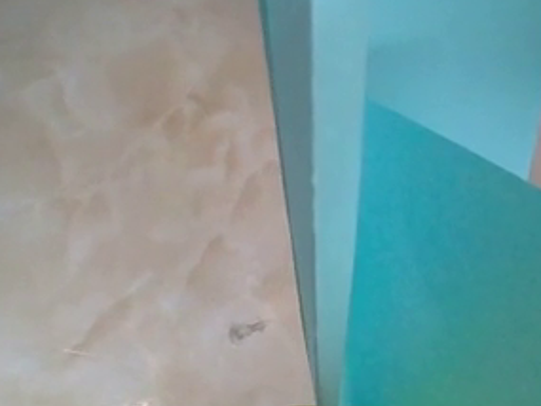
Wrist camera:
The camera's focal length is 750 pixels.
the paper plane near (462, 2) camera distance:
10.9 centimetres
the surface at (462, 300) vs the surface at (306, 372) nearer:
the surface at (462, 300)
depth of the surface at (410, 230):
9.9 centimetres
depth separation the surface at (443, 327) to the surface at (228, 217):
13.4 centimetres
